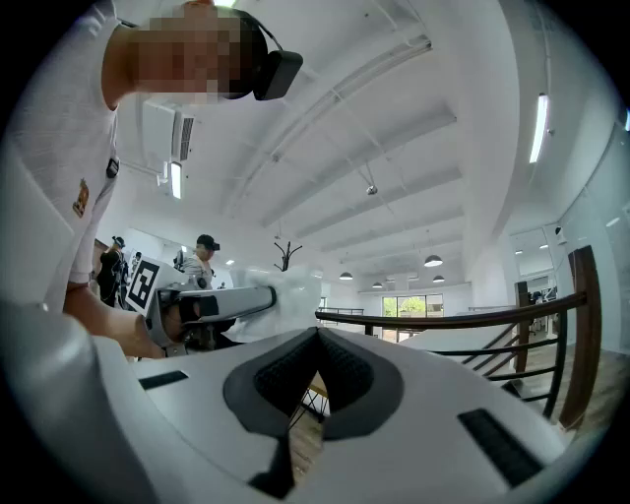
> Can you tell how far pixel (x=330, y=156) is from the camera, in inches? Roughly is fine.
About 118 inches
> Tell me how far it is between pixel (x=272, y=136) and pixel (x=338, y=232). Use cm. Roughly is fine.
About 443 centimetres
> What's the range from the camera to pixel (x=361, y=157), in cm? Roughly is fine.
About 287 centimetres
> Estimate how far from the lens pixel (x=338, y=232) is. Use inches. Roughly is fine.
About 245 inches
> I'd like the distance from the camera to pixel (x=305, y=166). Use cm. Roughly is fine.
About 330 centimetres
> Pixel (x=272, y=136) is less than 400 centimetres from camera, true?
Yes
